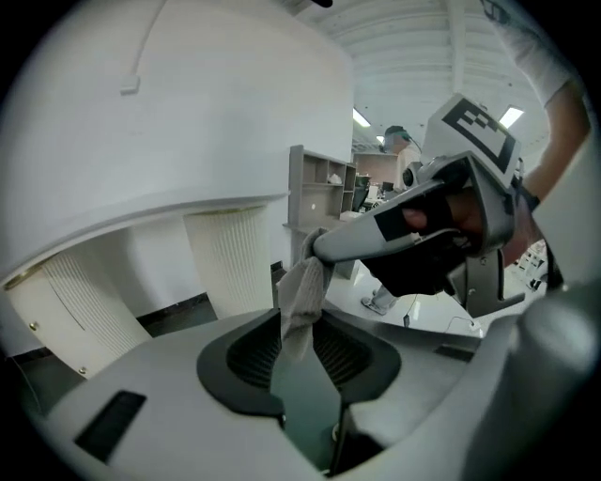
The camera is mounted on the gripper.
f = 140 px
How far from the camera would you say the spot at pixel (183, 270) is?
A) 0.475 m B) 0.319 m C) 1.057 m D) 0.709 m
D)
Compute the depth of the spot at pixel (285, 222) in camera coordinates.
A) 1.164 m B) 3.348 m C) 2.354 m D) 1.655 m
A)
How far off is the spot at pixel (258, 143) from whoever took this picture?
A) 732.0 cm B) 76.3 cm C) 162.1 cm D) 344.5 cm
B)
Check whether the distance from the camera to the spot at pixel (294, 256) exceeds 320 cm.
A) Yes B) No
B)
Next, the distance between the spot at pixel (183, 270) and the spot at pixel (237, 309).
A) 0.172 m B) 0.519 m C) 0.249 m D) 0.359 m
B)
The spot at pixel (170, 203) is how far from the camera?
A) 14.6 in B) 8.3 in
B)
